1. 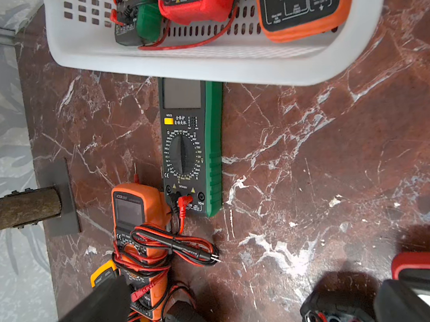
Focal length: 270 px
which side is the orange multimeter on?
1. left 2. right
1

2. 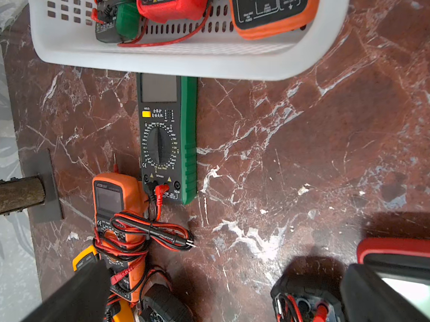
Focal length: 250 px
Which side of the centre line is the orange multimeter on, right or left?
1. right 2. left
2

